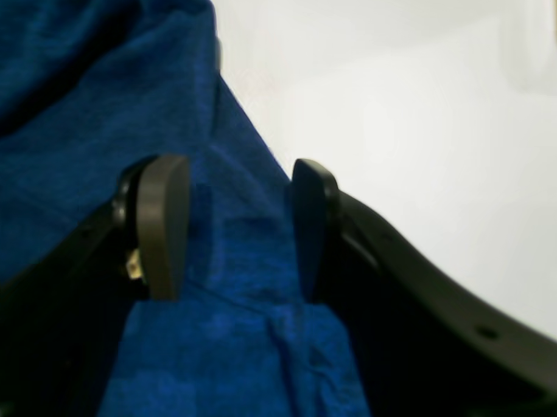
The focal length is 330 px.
Question: How far from the camera would you say the spot at x=39, y=120 is? Round it.
Answer: It's roughly 15 cm from the lens.

Question: In terms of distance from the camera, does the spot at x=456, y=268 exceed the spot at x=106, y=20? (Y/N)
Answer: Y.

Question: Say the depth of the spot at x=242, y=201. Round it.
Answer: Roughly 15 cm.

Question: Tell me how far into the scene the spot at x=207, y=327 sits, measured from the camera. Round it.
Answer: It's about 16 cm away.

